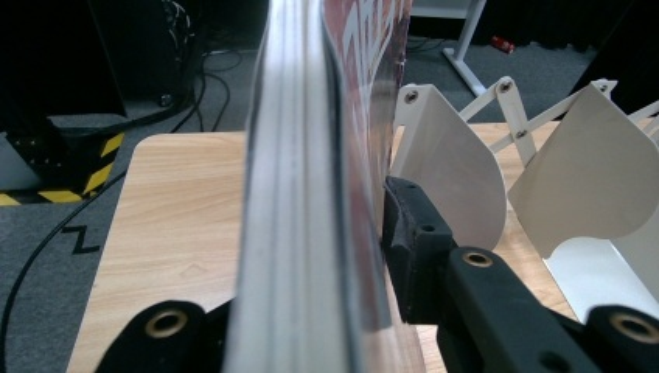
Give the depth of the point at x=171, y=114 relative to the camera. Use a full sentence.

From the lens, the point at x=171, y=114 is about 136.4 centimeters away.

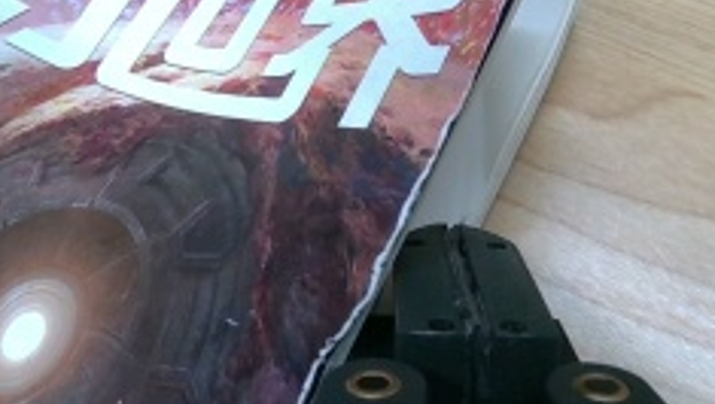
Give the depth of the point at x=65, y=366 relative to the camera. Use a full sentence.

From the lens, the point at x=65, y=366 is about 9.3 centimeters away.

